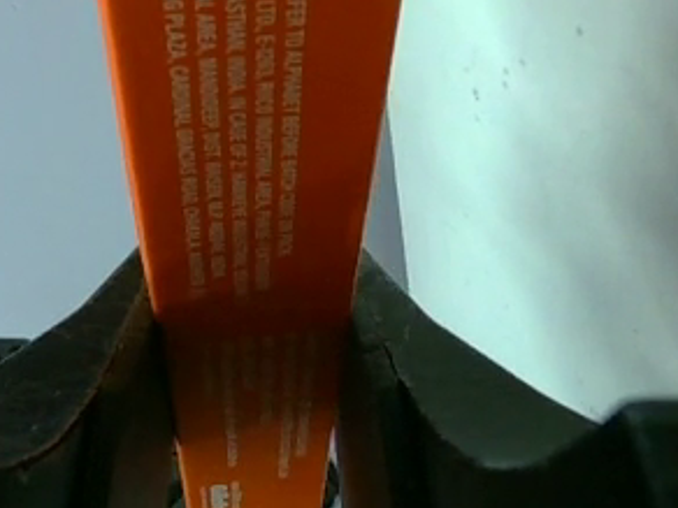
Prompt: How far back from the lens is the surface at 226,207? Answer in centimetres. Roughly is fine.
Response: Approximately 10 cm.

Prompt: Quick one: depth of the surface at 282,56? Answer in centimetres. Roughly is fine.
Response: Approximately 8 cm.

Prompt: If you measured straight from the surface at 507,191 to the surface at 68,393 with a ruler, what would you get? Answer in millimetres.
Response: Approximately 300 mm.

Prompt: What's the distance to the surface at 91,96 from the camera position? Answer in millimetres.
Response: Approximately 570 mm.

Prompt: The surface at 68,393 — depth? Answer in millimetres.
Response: Approximately 84 mm.

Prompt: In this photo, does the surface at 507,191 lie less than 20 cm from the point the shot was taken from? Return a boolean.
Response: False

